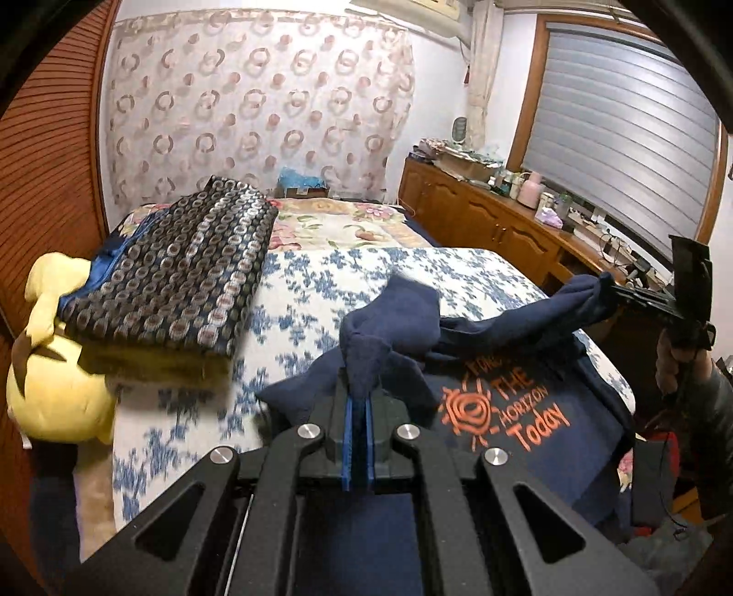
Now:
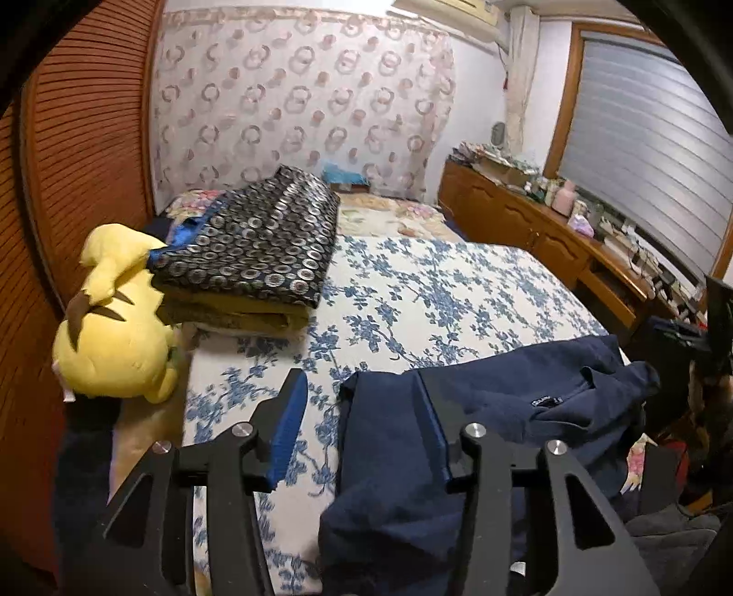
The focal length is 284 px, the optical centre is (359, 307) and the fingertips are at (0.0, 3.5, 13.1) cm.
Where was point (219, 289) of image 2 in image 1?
[124, 342]
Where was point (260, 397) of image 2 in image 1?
[182, 464]
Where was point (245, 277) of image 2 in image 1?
[147, 327]
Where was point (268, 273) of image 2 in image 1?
[173, 320]
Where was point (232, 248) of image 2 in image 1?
[146, 284]
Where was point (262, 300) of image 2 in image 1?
[170, 351]
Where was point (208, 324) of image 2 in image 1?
[125, 378]
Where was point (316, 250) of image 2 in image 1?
[236, 280]
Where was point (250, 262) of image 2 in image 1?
[159, 304]
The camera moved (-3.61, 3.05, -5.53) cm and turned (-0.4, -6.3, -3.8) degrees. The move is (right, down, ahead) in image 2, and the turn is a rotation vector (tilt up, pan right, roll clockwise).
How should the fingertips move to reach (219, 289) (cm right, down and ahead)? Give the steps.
Match in image 1: (124, 342)
Lens distortion: too large to triangulate
Estimated depth ≈ 23.4 cm
Right of the camera ≈ -12.7 cm
Down from the camera ≈ -1.6 cm
Offset = (right, down, depth) - fingertips = (-12.7, -1.6, 23.4) - (0.0, 3.5, 13.1) = (-12.7, -5.1, 10.3) cm
Between the fingers? no
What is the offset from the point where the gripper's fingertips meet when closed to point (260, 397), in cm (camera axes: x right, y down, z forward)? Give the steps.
Match in image 1: (182, 464)
Lens distortion: too large to triangulate
Estimated depth ≈ 22.9 cm
Right of the camera ≈ -8.7 cm
Down from the camera ≈ 7.8 cm
Offset = (right, down, depth) - fingertips = (-8.7, 7.8, 22.9) - (0.0, 3.5, 13.1) = (-8.7, 4.3, 9.8) cm
Between the fingers? no
